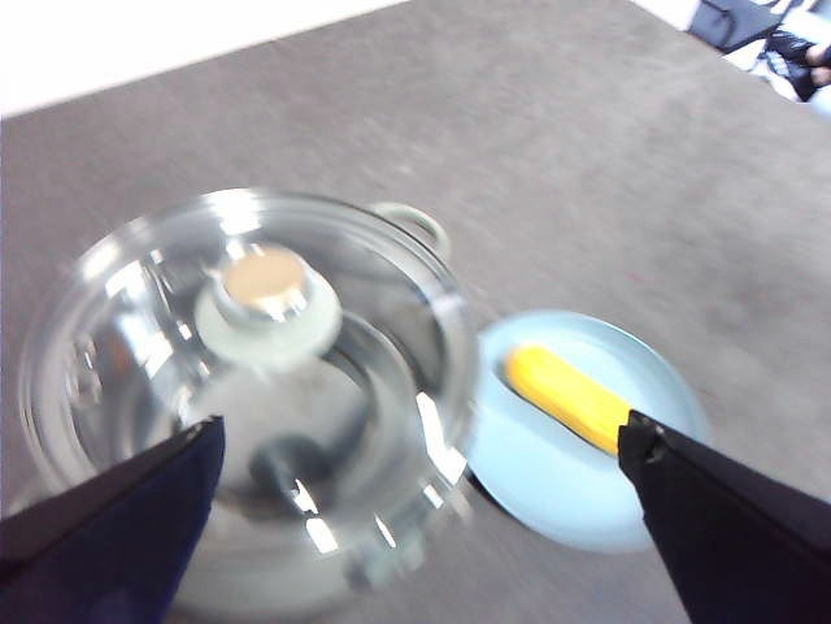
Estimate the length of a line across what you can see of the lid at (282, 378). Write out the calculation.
True span: about 23.7 cm
Opposite edges: (26, 351), (467, 398)
Apparent span = sqrt((467 - 26)^2 + (398 - 351)^2) = 443 px
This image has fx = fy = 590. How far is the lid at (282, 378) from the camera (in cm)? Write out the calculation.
Depth = focal length * true span / apparent span = 590 * 23.7 / 443 = 31.6 cm
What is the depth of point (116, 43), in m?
0.639
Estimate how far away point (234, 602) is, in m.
0.082
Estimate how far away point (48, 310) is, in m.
0.330
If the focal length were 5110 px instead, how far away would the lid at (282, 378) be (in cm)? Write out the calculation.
Depth = focal length * true span / apparent span = 5110 * 23.7 / 443 = 273.4 cm
